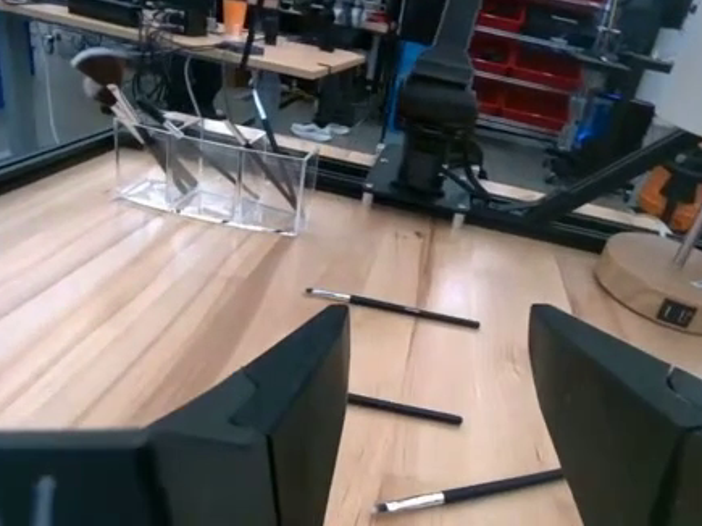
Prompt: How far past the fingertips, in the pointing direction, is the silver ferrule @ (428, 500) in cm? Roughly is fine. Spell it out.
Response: Ten centimetres.

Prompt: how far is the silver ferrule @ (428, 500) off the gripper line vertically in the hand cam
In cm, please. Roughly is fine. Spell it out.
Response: Down: sixteen centimetres.

